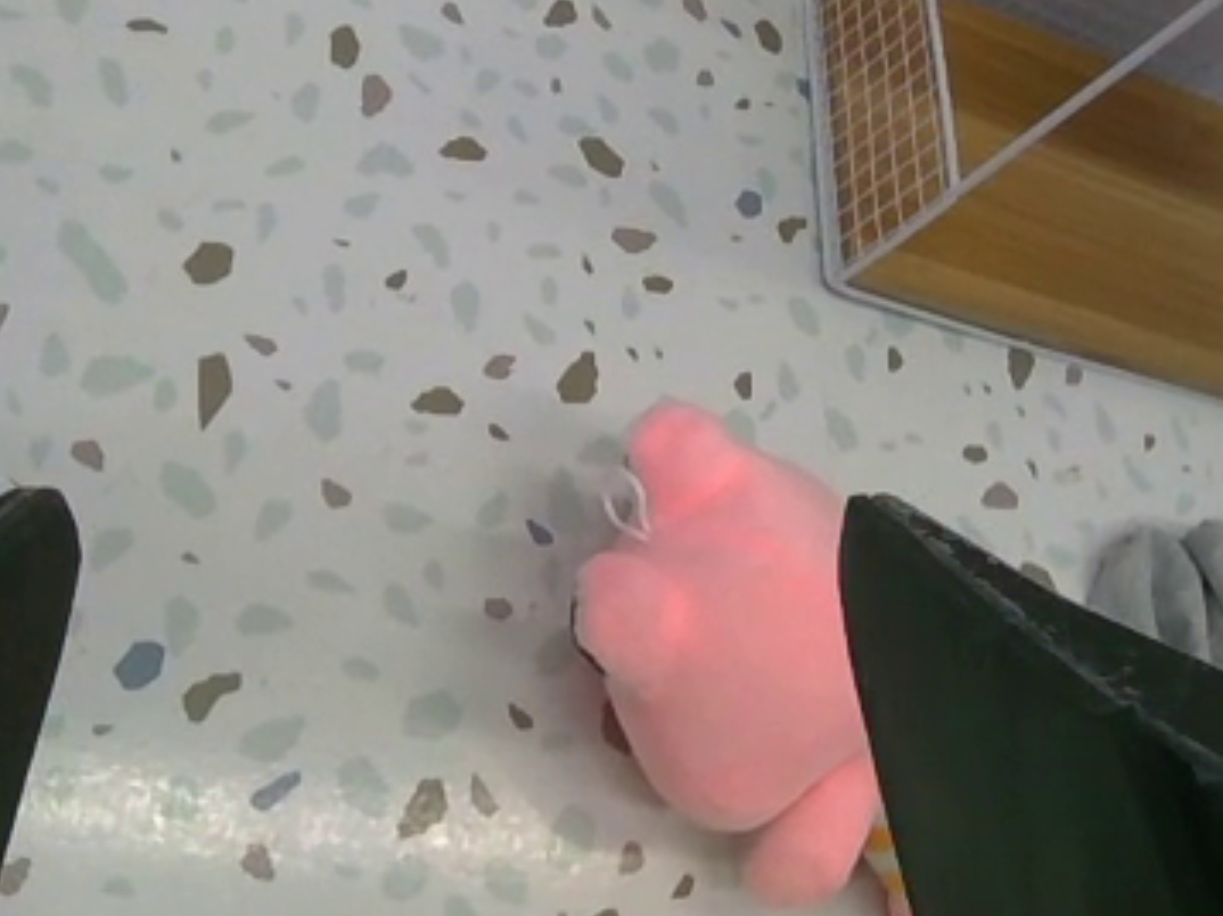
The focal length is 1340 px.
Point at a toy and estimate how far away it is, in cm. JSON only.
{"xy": [705, 620], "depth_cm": 38.2}
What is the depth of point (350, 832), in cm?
39.0
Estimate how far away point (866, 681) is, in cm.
13.7
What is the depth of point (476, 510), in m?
0.452
